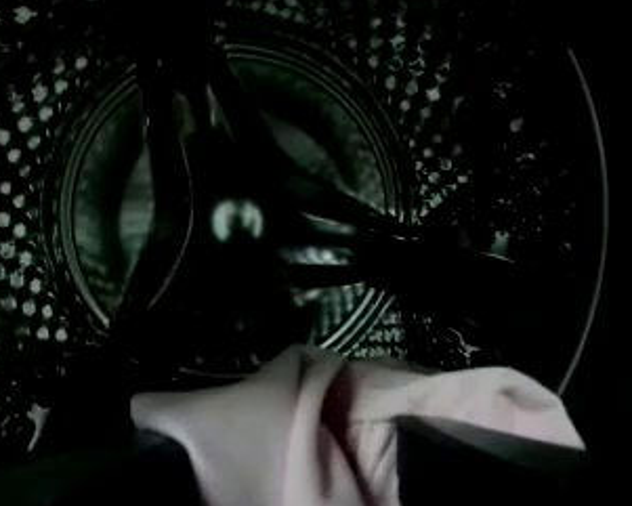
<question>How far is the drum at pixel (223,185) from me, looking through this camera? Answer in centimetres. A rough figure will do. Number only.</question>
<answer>43</answer>
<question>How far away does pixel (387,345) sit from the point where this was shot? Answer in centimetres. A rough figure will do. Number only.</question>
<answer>46</answer>
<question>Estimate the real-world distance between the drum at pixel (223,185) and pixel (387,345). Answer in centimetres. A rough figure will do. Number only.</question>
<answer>34</answer>
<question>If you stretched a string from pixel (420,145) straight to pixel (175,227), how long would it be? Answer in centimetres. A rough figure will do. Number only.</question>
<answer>34</answer>
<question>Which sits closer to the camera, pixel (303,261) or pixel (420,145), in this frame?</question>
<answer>pixel (420,145)</answer>
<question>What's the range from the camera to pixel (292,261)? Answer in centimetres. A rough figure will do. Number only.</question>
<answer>47</answer>
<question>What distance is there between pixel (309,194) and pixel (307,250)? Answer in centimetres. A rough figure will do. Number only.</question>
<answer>9</answer>
